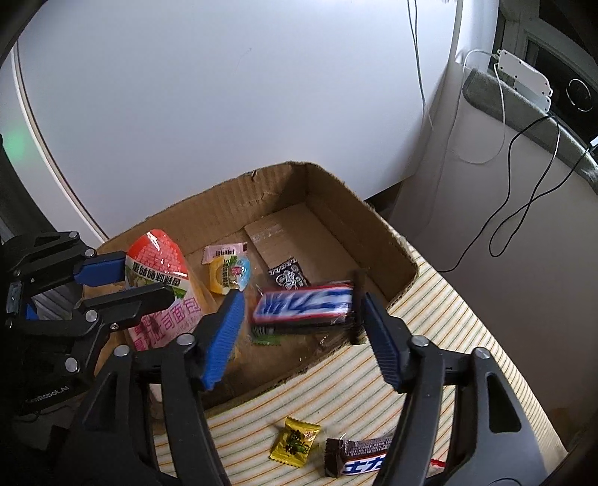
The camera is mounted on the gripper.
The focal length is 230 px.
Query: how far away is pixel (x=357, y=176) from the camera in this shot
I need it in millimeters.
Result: 406 millimeters
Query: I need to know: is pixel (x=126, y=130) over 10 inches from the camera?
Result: No
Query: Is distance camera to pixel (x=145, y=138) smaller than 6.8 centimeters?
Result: No
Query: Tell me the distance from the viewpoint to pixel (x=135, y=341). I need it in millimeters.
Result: 135 millimeters
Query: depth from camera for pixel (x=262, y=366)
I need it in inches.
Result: 6.5 inches
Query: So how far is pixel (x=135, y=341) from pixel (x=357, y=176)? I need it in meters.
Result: 0.408 meters
